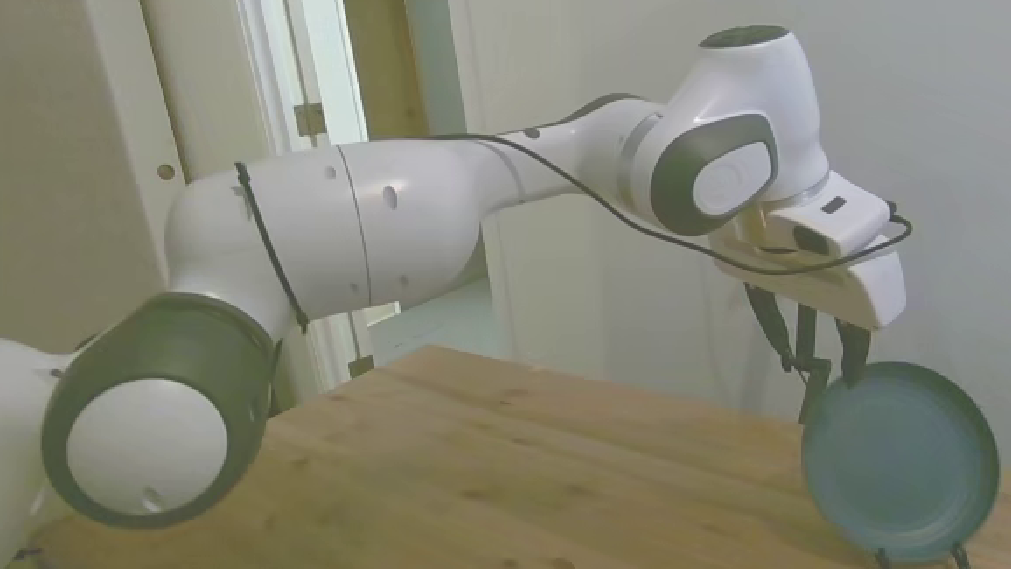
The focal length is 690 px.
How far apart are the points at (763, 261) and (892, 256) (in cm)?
12.1
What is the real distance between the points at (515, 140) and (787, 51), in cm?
21.7
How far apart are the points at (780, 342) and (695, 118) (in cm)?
31.8
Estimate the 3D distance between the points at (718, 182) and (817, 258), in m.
0.13
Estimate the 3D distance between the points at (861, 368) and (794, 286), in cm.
10.5
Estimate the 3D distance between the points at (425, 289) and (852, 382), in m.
0.43
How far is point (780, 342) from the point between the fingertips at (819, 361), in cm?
4.2
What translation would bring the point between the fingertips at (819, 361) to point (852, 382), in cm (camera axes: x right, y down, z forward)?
1.1, 1.3, -4.7
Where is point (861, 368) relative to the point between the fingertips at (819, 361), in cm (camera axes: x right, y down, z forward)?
1.8, 0.0, -4.9
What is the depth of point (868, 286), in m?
0.54
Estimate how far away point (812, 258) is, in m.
0.56
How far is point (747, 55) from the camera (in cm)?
50.1
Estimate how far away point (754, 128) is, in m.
0.50
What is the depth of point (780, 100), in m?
0.51
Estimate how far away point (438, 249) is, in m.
0.42
